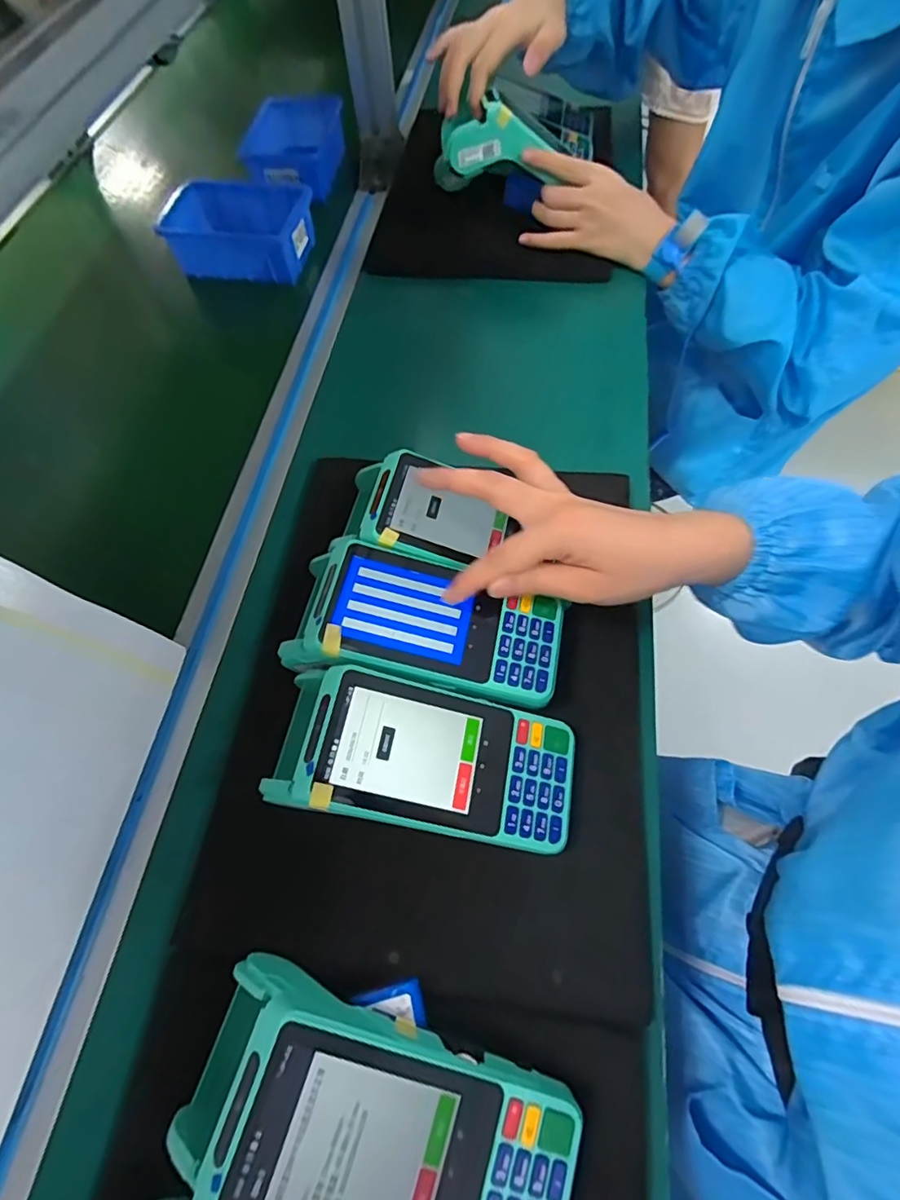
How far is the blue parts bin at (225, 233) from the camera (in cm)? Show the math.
Opposite edges: (155, 228), (314, 235)
Real size ≈ 16.6 cm
Size in the image = √((314 - 155)² + (235 - 228)²) = 159 px
Focal length ≈ 540 px
Depth = focal length × real size / size in the image = 540 × 16.6 / 159 = 56.4 cm
